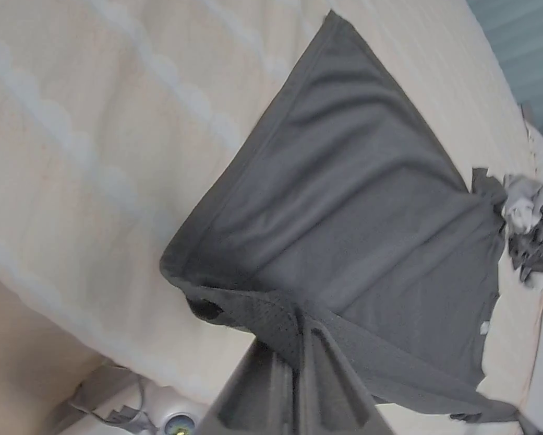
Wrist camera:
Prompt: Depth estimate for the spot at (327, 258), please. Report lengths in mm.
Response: 221

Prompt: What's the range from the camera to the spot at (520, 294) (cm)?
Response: 66

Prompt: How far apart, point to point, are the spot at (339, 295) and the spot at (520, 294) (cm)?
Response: 88

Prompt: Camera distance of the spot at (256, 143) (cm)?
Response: 19

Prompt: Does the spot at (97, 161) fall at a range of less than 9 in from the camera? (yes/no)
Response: Yes

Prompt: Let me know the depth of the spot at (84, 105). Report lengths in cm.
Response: 13

